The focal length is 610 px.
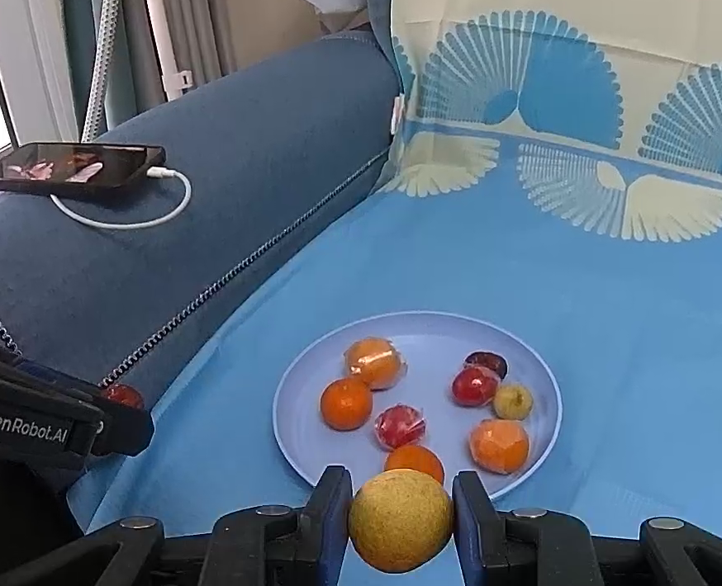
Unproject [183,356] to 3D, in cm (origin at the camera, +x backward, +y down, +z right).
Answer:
(-47.9, 4.9, -14.2)

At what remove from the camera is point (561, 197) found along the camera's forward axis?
684 millimetres

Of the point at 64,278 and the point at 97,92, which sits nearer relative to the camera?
the point at 64,278

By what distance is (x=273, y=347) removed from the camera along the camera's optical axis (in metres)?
0.50

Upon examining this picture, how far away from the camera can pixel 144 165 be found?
1.470 ft

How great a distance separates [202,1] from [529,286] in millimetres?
865

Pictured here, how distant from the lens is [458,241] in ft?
2.07

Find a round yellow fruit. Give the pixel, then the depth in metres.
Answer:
[399,520], 0.120 metres

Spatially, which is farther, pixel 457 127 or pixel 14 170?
pixel 457 127

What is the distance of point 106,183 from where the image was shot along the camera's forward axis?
0.43m

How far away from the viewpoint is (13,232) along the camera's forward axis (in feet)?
1.31

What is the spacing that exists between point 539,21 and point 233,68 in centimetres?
68.9

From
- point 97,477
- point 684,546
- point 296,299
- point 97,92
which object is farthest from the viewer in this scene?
point 97,92

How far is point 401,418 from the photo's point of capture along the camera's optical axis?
1.288 ft

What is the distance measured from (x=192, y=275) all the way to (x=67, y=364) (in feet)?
0.46

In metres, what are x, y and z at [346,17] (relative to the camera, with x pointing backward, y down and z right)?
(-0.852, -0.409, -0.026)

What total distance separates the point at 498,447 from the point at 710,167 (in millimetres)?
503

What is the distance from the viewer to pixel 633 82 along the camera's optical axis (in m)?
0.66
